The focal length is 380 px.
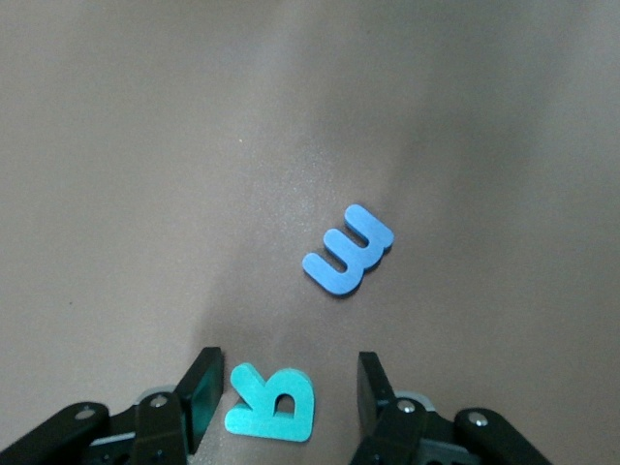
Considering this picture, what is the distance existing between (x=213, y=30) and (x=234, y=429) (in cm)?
18.3

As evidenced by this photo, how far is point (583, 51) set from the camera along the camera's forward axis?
17.7cm

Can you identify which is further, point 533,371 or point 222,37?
point 222,37

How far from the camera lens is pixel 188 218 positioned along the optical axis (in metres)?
0.17

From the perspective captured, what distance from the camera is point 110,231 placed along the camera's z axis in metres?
0.17

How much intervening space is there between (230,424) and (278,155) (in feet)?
0.38

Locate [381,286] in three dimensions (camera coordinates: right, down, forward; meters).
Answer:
(0.029, 0.021, 0.160)

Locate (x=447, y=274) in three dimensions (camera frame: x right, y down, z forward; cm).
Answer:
(5.7, 1.6, 16.0)

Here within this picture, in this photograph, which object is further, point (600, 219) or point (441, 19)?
point (441, 19)

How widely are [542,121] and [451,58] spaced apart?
5.1 centimetres

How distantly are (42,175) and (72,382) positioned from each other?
0.10 m

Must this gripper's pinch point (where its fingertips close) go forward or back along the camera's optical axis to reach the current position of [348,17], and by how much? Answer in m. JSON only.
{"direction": "forward", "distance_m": 0.020}

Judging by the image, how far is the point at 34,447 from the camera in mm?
94

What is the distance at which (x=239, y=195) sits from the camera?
6.66 inches

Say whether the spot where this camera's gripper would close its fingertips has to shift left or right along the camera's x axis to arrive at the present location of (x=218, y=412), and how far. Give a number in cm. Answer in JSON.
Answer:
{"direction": "left", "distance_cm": 2.8}

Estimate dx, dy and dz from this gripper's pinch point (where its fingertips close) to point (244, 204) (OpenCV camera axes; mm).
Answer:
(-20, -76, 4)

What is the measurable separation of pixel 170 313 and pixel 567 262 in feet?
0.56

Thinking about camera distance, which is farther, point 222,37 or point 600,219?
point 222,37

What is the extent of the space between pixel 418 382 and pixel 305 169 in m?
0.10

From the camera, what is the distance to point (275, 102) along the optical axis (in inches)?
6.97

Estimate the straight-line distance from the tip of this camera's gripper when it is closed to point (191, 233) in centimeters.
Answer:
7.7

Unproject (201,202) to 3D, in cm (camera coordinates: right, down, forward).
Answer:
(-5.0, -1.5, 16.9)

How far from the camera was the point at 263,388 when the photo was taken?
14.6 cm

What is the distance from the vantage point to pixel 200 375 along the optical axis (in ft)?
0.44

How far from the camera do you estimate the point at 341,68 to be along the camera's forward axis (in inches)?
7.06
